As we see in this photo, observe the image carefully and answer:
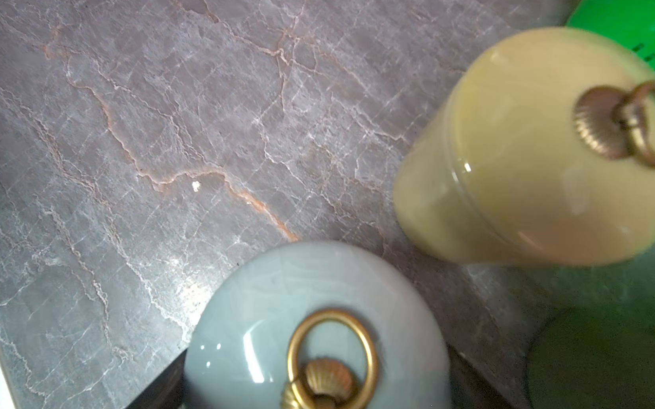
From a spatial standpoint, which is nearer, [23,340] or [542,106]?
[542,106]

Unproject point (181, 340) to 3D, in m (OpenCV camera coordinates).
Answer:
(-0.090, 0.078, 0.157)

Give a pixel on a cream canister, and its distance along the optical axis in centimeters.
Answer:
(534, 163), 8.6 centimeters

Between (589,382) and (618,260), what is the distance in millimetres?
118

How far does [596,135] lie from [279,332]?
0.343ft

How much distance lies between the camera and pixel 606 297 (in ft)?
0.552

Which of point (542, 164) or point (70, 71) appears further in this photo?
point (70, 71)

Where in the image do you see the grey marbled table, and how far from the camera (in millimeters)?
(143, 122), 185 millimeters

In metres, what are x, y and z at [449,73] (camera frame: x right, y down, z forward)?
(0.086, -0.087, 0.197)

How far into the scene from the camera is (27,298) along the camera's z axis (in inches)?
6.28

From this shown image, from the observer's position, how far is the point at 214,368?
67 millimetres

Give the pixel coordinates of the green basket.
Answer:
(637, 11)

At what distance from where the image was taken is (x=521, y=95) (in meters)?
0.089

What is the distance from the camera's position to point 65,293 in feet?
0.527

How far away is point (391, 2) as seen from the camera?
0.685 feet

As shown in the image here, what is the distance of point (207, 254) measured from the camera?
0.168 metres

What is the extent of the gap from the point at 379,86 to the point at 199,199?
145mm

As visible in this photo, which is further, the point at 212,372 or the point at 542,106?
the point at 542,106

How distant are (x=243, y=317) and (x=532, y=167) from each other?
0.095m

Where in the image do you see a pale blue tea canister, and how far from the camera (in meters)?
(308, 347), 0.064 meters

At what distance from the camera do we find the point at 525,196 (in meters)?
0.086
